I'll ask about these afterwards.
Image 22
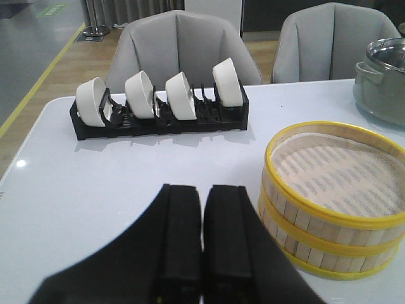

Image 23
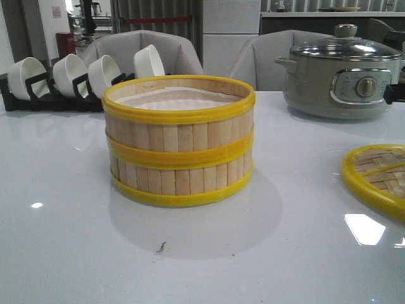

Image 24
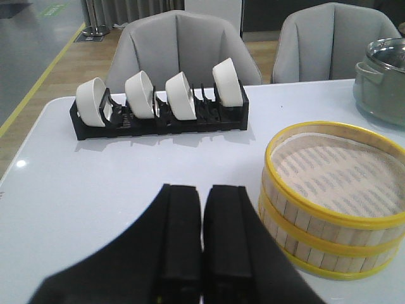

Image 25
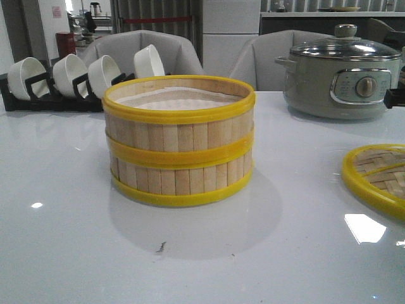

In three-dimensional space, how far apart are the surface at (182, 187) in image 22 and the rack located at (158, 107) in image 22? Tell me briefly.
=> They're about 68.0 centimeters apart.
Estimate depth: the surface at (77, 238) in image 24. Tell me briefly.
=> The depth is 50.5 centimeters.
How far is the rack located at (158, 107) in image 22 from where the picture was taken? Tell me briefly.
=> 77.3 centimeters from the camera.
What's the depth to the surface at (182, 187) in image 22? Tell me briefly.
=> 10.8 centimeters, roughly.
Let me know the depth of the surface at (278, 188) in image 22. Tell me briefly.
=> About 42.9 centimeters from the camera.
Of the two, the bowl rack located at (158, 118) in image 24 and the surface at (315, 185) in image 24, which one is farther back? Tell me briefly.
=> The more distant is the bowl rack located at (158, 118) in image 24.
